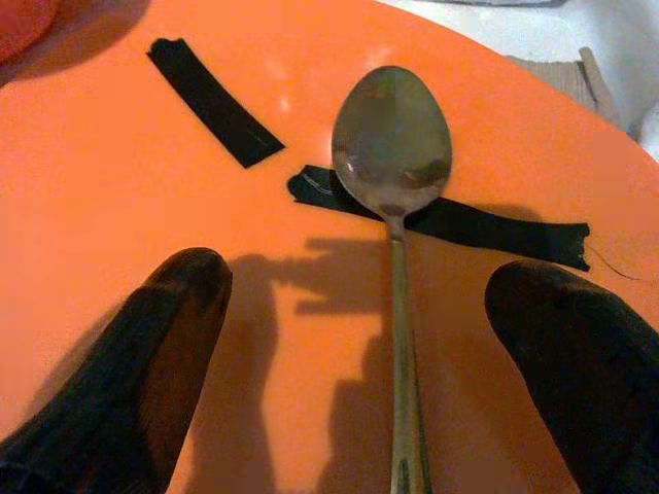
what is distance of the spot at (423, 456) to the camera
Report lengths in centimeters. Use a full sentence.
In this image, the depth of the spot at (423, 456) is roughly 9.1 cm.

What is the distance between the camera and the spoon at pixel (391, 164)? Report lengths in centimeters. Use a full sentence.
Measured from the camera, the spoon at pixel (391, 164) is 12.6 cm away.

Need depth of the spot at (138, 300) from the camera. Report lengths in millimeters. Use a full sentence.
Looking through the camera, the spot at (138, 300) is about 72 mm away.

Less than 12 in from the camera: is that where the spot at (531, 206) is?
yes

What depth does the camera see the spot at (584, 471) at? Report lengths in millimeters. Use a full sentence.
The camera is separated from the spot at (584, 471) by 71 mm.

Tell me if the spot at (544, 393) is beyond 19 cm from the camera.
no

